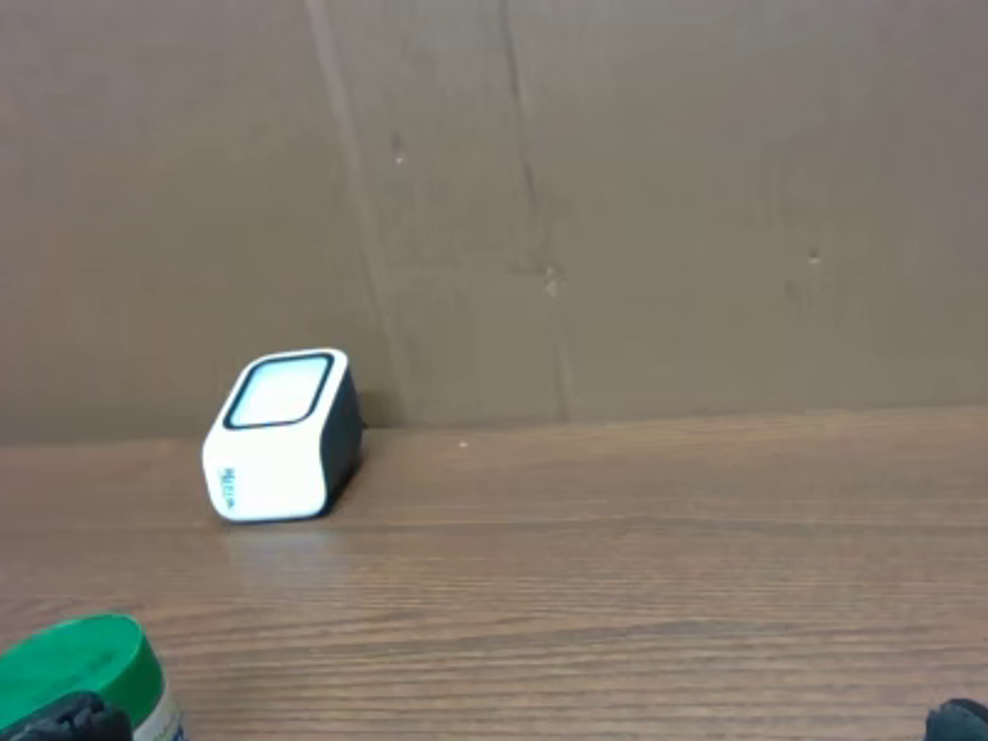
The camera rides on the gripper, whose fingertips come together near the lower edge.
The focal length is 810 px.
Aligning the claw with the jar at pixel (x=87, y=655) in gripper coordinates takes 18 centimetres to the left and 13 centimetres down.
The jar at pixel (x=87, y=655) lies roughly 28 centimetres from the fingertips.
